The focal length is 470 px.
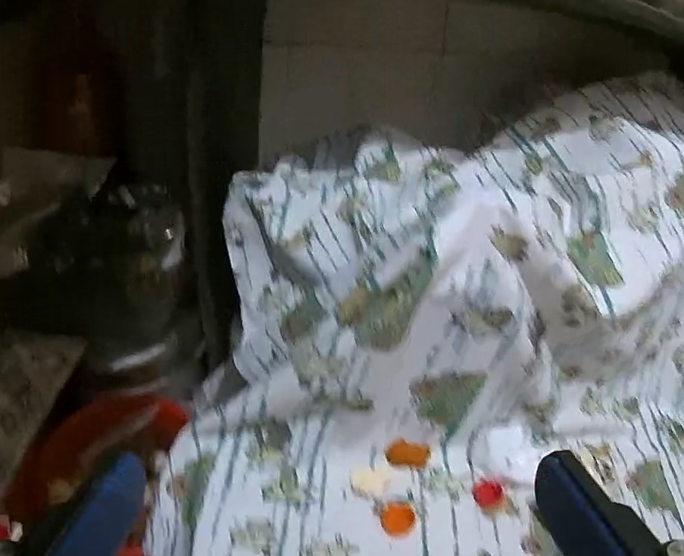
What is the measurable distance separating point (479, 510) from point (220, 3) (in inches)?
24.16

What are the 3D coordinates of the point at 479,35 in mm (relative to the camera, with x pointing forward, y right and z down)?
(666, 224, -402)

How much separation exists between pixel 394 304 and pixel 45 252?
1.323ft

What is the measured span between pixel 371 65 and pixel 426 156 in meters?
0.283

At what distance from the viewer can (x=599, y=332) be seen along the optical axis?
376 mm

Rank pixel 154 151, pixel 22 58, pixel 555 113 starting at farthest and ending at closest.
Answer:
pixel 22 58 → pixel 154 151 → pixel 555 113

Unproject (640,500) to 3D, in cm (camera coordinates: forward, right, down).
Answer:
(39.2, 33.3, 23.8)

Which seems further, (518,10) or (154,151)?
(518,10)

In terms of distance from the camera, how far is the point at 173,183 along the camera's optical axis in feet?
1.752

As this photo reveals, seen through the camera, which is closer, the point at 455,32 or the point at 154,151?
the point at 154,151

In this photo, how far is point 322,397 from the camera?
0.364 metres

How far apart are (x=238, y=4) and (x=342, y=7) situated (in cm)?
20.1

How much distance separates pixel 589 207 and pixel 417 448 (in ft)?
0.977

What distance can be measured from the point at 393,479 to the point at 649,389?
362 millimetres

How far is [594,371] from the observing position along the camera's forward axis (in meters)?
0.450

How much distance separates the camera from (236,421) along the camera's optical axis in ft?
1.283

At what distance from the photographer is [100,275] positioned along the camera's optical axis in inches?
19.24

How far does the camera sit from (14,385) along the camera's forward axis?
0.457m

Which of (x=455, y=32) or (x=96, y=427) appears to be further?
(x=455, y=32)

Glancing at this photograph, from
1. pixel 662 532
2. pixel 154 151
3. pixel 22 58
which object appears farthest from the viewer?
pixel 22 58

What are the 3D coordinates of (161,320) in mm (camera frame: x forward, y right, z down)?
(506, -208, 47)

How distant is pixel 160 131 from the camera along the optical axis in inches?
20.40

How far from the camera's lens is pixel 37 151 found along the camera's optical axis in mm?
600
